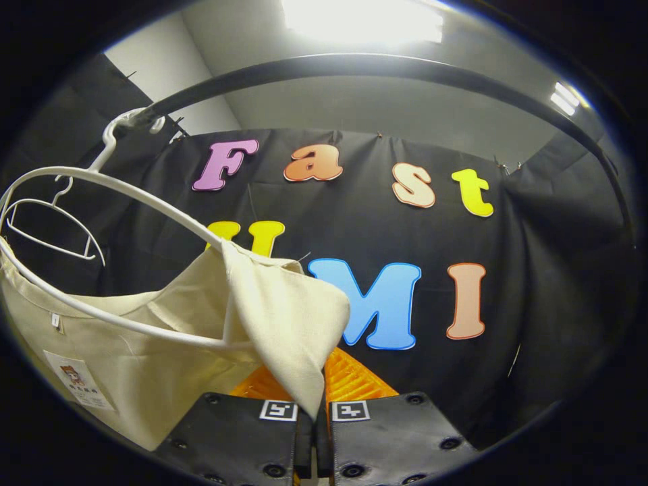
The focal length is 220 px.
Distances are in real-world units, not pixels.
distance the point at [466, 192] and the point at [133, 217] Roughly 1.416 m in a straight line.
distance the point at [281, 181] and the point at [461, 383] Roughly 1.046 m in a straight line.
distance the point at [435, 165] and the point at [479, 265] Roughly 0.504 m in a straight line.
Depth ordering question: the point at [461, 383] in front of the point at [466, 192] relative to the camera? Yes
For this image, determine the depth of the point at [479, 265]. About 0.601 m from the camera.
Give the depth of the point at [281, 181] relative to the camera. Approximately 0.765 m.
